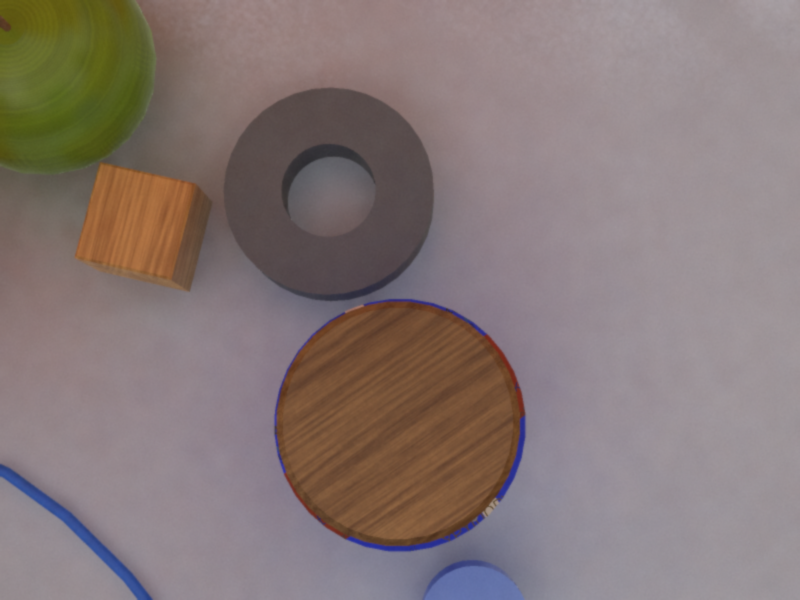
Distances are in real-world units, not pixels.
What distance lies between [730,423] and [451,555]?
106 mm

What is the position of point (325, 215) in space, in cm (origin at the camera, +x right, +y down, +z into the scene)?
(-2.6, -3.0, 44.1)

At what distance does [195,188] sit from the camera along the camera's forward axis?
41.1 cm

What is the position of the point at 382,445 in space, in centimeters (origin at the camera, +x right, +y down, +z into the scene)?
(-0.5, 3.8, 32.9)

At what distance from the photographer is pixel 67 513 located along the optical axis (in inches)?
16.82

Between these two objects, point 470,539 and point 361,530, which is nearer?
point 361,530

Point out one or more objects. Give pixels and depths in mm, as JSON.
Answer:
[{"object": "jar", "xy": [400, 425], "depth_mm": 329}]

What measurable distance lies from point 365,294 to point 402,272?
1.5cm

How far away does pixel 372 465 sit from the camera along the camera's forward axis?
1.077 ft

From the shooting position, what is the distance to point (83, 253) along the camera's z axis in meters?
0.408

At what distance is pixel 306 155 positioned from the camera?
1.415 ft

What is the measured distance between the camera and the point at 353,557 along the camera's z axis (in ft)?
1.399

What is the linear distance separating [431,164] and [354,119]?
0.112ft

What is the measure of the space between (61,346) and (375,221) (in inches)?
4.71

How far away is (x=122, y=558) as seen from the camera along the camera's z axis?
0.428 meters

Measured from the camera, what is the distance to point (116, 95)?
1.300ft

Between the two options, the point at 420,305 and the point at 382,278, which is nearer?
the point at 420,305

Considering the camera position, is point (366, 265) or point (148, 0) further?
point (148, 0)
